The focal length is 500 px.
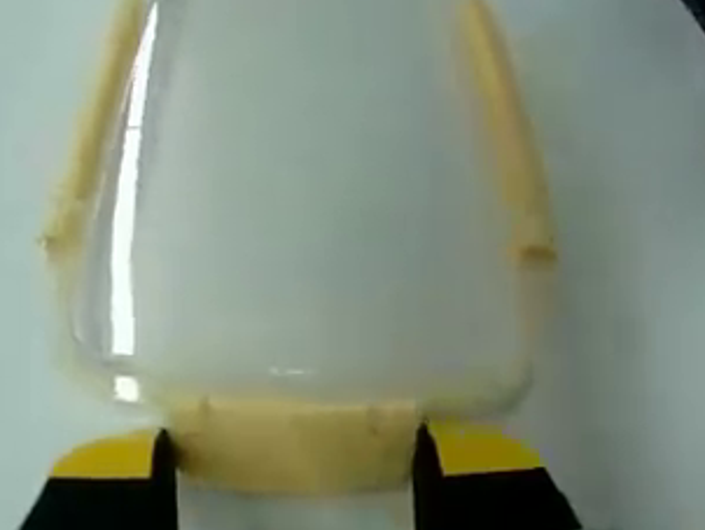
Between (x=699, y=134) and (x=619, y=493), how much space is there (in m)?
0.16

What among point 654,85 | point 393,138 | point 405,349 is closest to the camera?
point 405,349

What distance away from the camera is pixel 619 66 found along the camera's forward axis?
19.0cm

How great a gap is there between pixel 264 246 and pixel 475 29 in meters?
0.13

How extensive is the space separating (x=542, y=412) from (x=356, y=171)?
95mm

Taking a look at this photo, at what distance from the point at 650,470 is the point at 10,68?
0.942 feet

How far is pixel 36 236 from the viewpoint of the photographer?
0.450 ft

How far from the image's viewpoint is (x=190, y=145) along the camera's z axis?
15.5 centimetres

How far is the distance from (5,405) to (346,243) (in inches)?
4.57

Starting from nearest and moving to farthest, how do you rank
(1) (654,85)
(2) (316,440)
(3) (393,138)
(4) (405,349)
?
(2) (316,440) → (4) (405,349) → (3) (393,138) → (1) (654,85)

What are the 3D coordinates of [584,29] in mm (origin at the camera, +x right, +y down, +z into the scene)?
(115, -107, 197)

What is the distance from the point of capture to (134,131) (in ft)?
0.51

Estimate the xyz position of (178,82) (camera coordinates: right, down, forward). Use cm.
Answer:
(-6.3, -6.6, 16.4)

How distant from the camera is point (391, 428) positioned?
4.61 inches

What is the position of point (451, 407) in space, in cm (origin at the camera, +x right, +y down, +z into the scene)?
(2.8, 4.0, 13.2)

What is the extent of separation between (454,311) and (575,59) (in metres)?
0.13

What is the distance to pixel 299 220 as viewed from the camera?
0.15 metres

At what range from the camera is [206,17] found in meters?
0.18

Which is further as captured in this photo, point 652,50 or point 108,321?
point 652,50

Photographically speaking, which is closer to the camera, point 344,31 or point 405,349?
point 405,349

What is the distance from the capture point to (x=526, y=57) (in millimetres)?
184

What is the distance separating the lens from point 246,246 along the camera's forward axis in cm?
14.4

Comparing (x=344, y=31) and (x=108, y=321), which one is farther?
(x=344, y=31)
